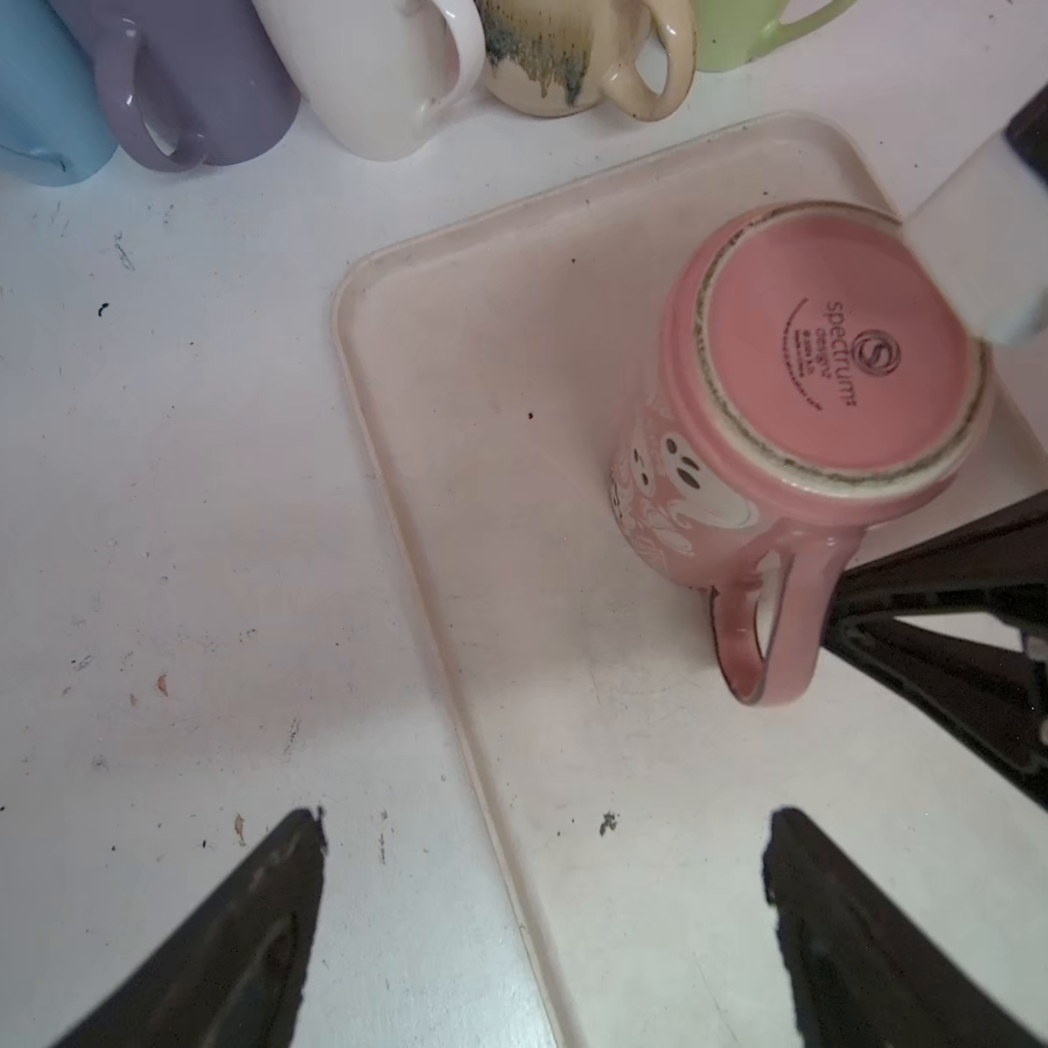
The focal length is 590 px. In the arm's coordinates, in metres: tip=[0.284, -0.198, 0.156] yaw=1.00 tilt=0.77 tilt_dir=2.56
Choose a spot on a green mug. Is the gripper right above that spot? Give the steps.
Green mug: pixel (722, 45)
Spot straight below the gripper: (532, 768)
Error right in the picture ≈ 0.097 m
Error up in the picture ≈ 0.323 m
Picture right, in the arm's axes = (cos(yaw), sin(yaw)) = (cos(1.00), sin(1.00)) = (0.540, 0.841)
Picture up, in the arm's axes = (-sin(yaw), cos(yaw)) = (-0.841, 0.540)
Move = error right × picture right + error up × picture up = 0.097 × (0.540, 0.841) + 0.323 × (-0.841, 0.540) = (-0.219, 0.256) m
Target = tip + move = (0.284, -0.198) + (-0.219, 0.256) = (0.065, 0.058) m
Length of the move = √((-0.219)² + 0.256²) = 0.337 m
Lined up (within 0.02 m)? 0.337 ≥ 0.02, so no
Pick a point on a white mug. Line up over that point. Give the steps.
White mug: pixel (367, 52)
Spot straight below the gripper: (532, 768)
Error right in the picture ≈ -0.069 m
Error up in the picture ≈ 0.261 m
Picture right, in the arm's axes = (cos(yaw), sin(yaw)) = (cos(1.00), sin(1.00)) = (0.540, 0.841)
Picture up, in the arm's axes = (-sin(yaw), cos(yaw)) = (-0.841, 0.540)
Move = error right × picture right + error up × picture up = -0.069 × (0.540, 0.841) + 0.261 × (-0.841, 0.540) = (-0.257, 0.083) m
Target = tip + move = (0.284, -0.198) + (-0.257, 0.083) = (0.027, -0.115) m
Length of the move = √((-0.257)² + 0.083²) = 0.270 m
Lined up already (within 0.02 m)? 0.270 ≥ 0.02, so no
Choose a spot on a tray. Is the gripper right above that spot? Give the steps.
Tray: pixel (495, 321)
Spot straight below the gripper: (532, 768)
Error right in the picture ≈ -0.018 m
Error up in the picture ≈ 0.185 m
Picture right, in the arm's axes = (cos(yaw), sin(yaw)) = (cos(1.00), sin(1.00)) = (0.540, 0.841)
Picture up, in the arm's axes = (-sin(yaw), cos(yaw)) = (-0.841, 0.540)
Move = error right × picture right + error up × picture up = -0.018 × (0.540, 0.841) + 0.185 × (-0.841, 0.540) = (-0.165, 0.085) m
Target = tip + move = (0.284, -0.198) + (-0.165, 0.085) = (0.119, -0.113) m
Length of the move = √((-0.165)² + 0.085²) = 0.186 m
Lined up (within 0.02 m)? 0.186 ≥ 0.02, so no
